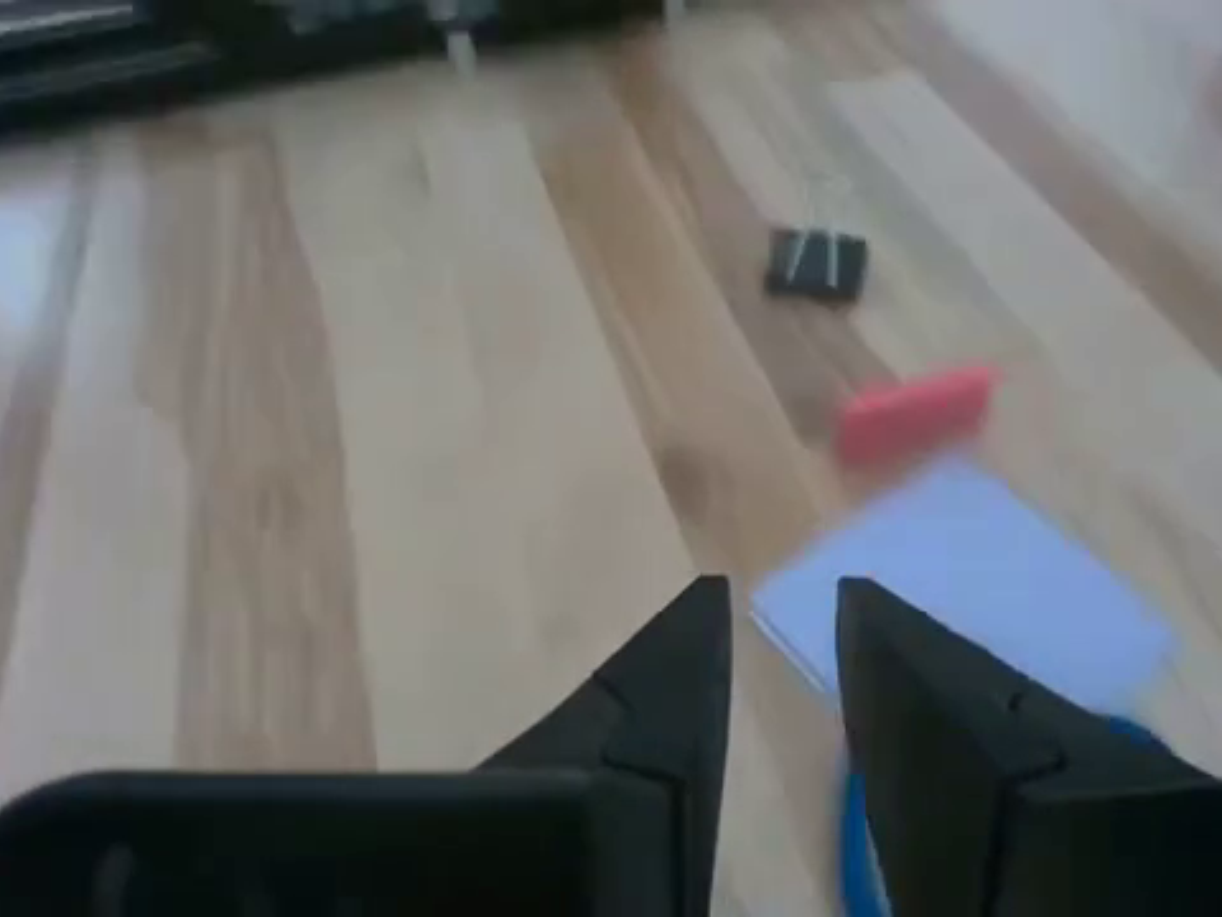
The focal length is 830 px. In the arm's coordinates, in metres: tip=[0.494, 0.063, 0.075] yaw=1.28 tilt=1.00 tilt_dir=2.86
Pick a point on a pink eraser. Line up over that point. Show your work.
Pink eraser: pixel (902, 419)
Where the gripper would land: (763, 797)
Error right in the image ≈ 0.043 m
Error up in the image ≈ 0.101 m
Image right, in the arm's axes = (cos(yaw), sin(yaw)) = (cos(1.28), sin(1.28)) = (0.287, 0.958)
Image up, in the arm's axes = (-sin(yaw), cos(yaw)) = (-0.958, 0.287)
Move = error right × image right + error up × image up = 0.043 × (0.287, 0.958) + 0.101 × (-0.958, 0.287) = (-0.084, 0.070) m
Target = tip + move = (0.494, 0.063) + (-0.084, 0.070) = (0.410, 0.133) m
Distance to move = √((-0.084)² + 0.070²) = 0.109 m
Lined up before the move (within 0.02 m)? 0.109 ≥ 0.02, so no
